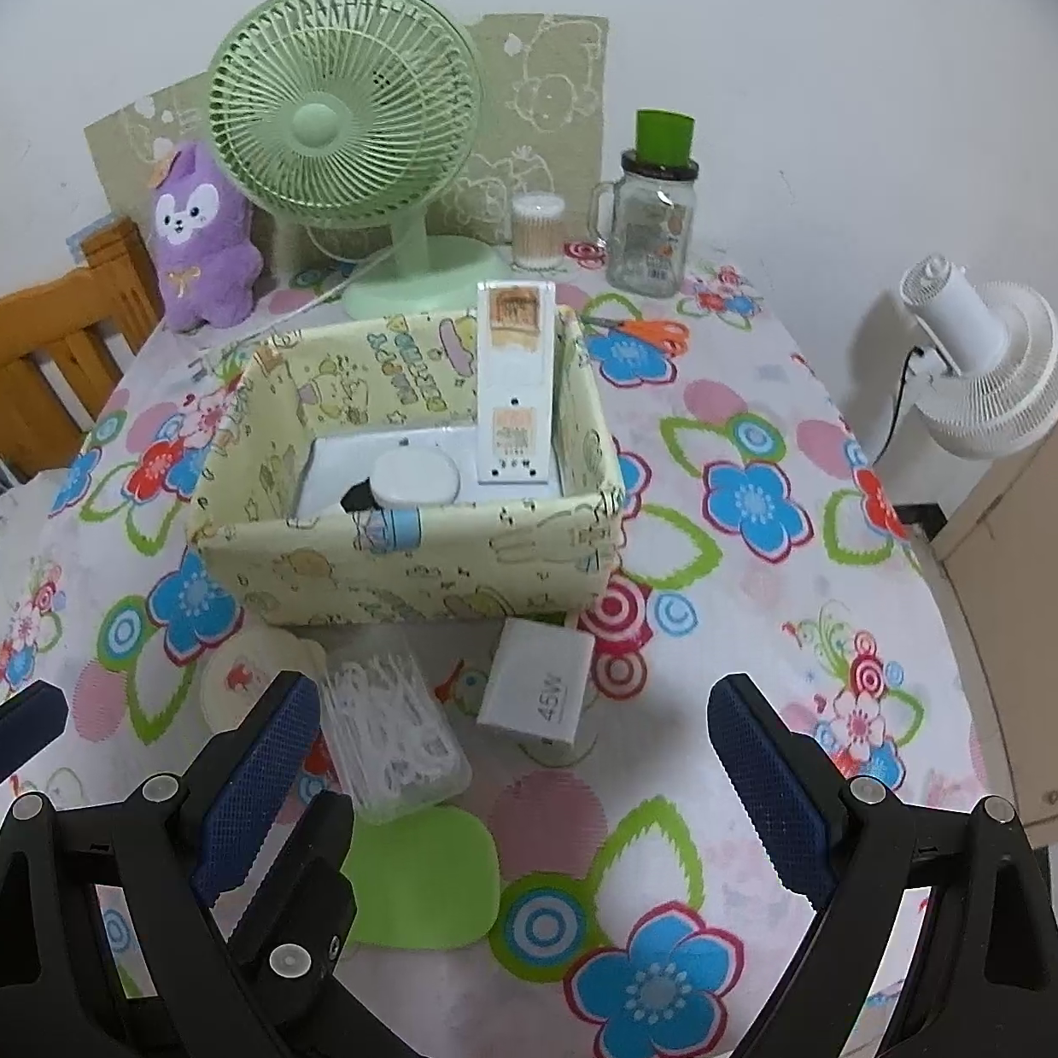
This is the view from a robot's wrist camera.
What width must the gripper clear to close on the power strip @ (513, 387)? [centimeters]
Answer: About 4.3 cm.
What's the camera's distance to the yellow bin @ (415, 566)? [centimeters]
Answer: Approximately 22.7 cm.
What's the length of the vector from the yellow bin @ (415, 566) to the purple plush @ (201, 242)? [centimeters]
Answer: The distance is about 45.3 cm.
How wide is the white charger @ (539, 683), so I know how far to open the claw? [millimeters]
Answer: Around 46 mm, I'd say.
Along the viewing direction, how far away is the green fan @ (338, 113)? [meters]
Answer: Somewhere near 0.247 m.
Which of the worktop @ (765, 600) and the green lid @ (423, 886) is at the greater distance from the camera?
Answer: The worktop is the more distant one.
